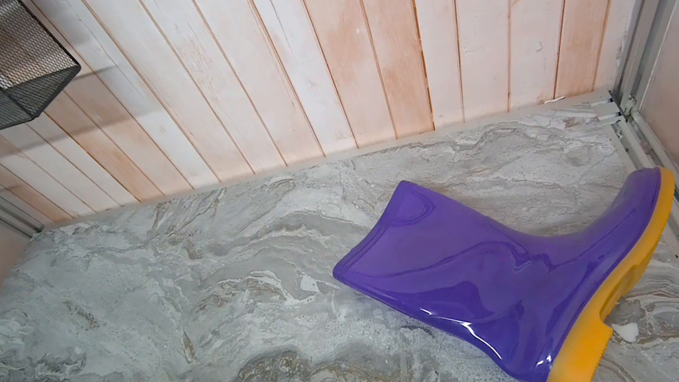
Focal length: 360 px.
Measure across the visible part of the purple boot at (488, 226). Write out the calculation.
Actual size ≈ 27.0 cm
Opposite edges: (399, 184), (627, 291)
Size in pixels = √((627 − 399)² + (291 − 184)²) = 252 px
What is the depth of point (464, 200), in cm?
48.9
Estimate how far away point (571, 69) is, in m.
0.511
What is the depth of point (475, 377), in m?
0.368
